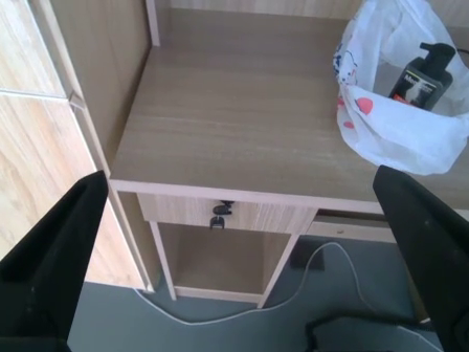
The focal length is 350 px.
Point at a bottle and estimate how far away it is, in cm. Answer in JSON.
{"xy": [424, 80], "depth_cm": 48.1}
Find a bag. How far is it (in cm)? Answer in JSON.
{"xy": [406, 137], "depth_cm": 46.0}
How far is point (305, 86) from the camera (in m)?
0.604
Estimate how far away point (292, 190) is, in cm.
48.0
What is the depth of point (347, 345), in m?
1.008
